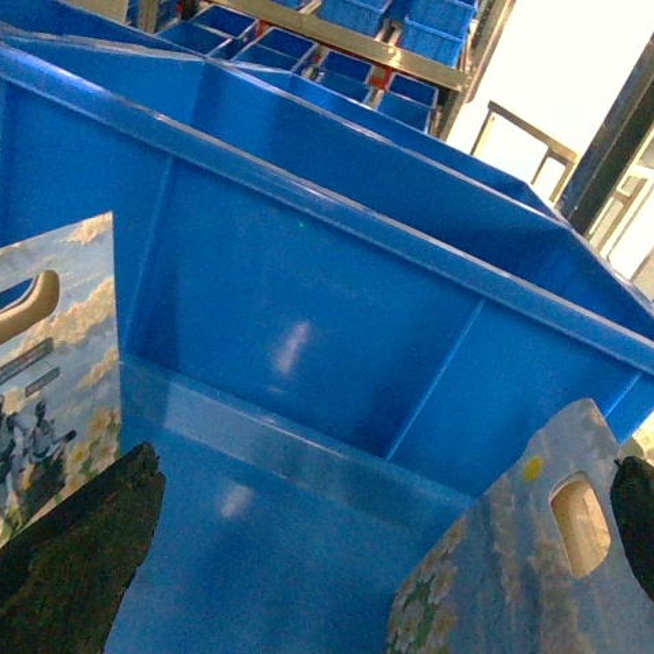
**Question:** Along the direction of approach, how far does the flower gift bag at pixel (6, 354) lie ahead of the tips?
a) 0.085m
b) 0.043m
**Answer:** a

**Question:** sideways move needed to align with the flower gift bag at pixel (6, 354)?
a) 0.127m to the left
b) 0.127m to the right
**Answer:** a

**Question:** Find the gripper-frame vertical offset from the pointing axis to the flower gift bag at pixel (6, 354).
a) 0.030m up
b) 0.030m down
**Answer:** b

